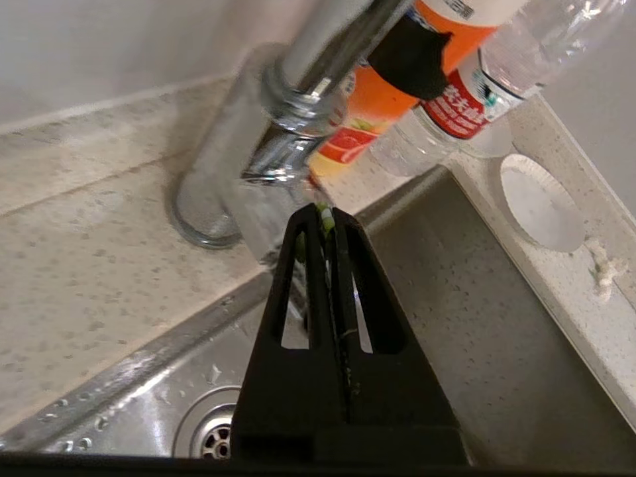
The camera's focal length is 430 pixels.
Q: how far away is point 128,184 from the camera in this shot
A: 9.9 in.
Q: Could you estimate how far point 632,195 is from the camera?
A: 18.4 in.
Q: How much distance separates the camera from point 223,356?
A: 18.0 in.
